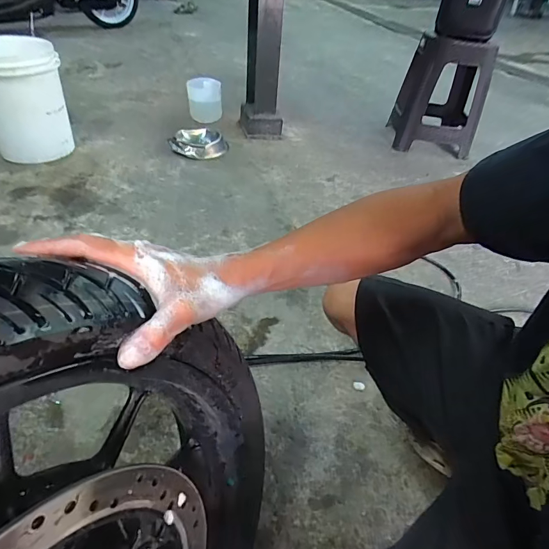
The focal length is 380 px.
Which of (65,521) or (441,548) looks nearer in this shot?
(65,521)

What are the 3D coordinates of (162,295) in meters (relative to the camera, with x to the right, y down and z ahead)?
(-0.085, 0.016, 0.292)

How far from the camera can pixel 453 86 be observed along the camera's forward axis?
5.689 ft

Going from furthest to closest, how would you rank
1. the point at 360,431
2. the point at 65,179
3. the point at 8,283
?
the point at 65,179 > the point at 360,431 > the point at 8,283

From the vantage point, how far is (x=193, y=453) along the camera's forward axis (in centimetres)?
43.4

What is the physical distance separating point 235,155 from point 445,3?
95.3 centimetres

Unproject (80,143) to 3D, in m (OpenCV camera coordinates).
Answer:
(-0.780, -0.528, 1.551)

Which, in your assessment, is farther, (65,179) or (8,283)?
(65,179)

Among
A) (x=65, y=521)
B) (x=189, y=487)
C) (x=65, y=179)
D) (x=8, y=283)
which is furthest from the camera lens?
(x=65, y=179)

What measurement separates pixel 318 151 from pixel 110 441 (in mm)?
1497

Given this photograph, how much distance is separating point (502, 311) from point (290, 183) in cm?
79.3

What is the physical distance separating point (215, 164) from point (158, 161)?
0.728 feet

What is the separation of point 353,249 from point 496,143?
1.952 m

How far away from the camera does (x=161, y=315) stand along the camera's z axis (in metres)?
0.275

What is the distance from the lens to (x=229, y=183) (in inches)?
53.73

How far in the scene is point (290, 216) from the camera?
1.247 metres

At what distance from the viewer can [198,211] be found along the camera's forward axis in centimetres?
123.6

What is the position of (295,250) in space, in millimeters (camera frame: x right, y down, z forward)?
(19, -22, 347)

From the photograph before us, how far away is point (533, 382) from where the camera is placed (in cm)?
33.8

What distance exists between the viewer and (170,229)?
3.757 feet

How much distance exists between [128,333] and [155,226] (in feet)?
3.082

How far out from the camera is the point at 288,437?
0.703 meters

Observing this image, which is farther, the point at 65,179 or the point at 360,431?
the point at 65,179
